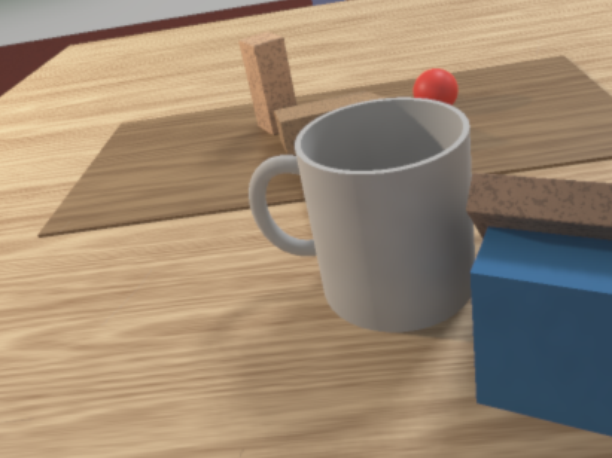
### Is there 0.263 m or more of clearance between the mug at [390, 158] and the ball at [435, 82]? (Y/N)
N

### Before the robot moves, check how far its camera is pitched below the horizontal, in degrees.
33°

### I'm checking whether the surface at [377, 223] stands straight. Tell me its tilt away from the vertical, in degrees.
0°

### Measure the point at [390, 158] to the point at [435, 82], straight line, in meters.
0.183 m

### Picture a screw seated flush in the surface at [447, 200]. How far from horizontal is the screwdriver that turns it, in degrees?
0°

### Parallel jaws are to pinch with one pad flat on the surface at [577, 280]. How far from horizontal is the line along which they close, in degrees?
89°

